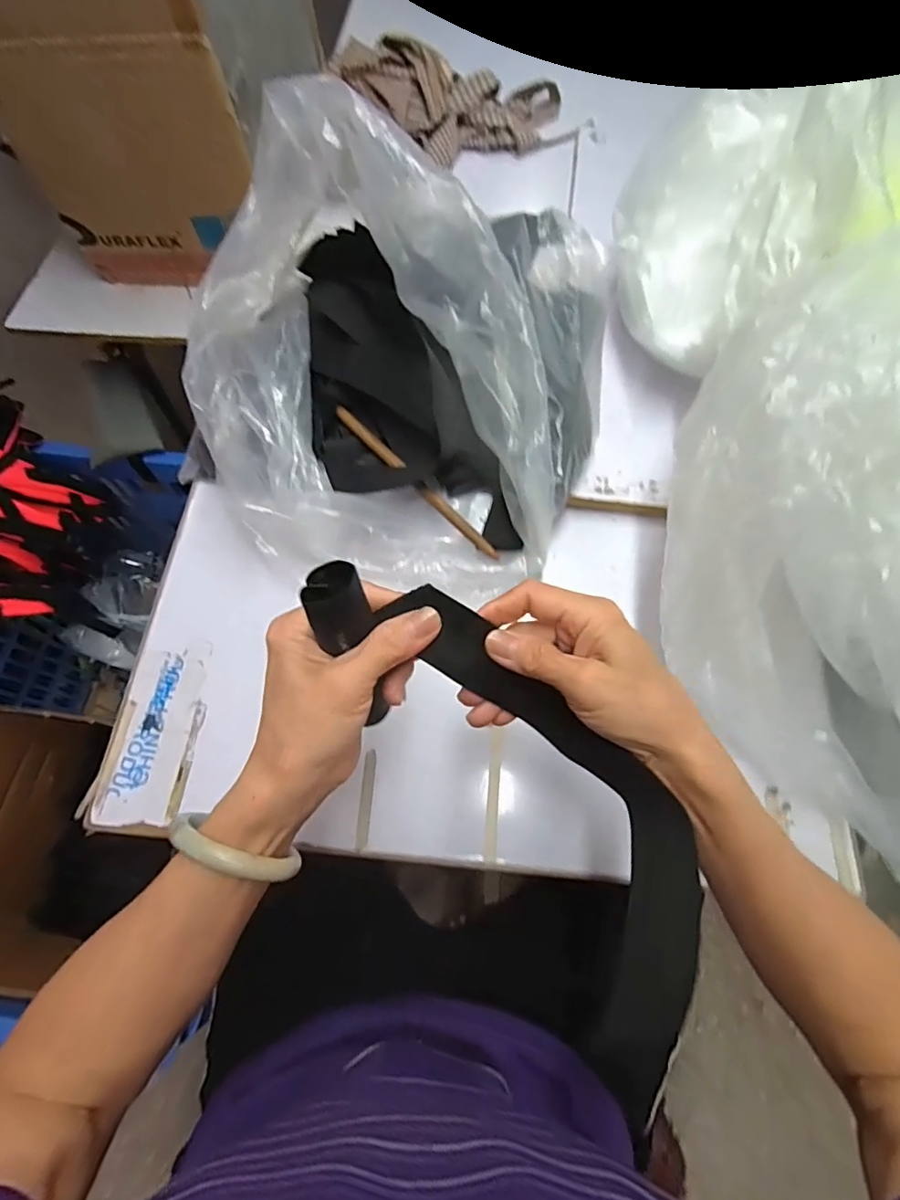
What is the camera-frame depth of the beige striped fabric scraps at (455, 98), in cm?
75.4
